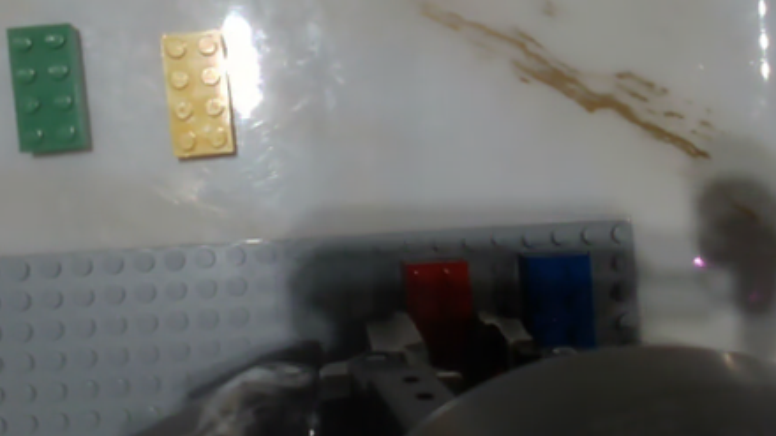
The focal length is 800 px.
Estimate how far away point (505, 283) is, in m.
0.215
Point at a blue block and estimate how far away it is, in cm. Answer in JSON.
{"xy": [556, 276], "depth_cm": 20.5}
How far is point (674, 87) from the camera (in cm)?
21.9
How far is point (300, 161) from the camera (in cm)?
21.5
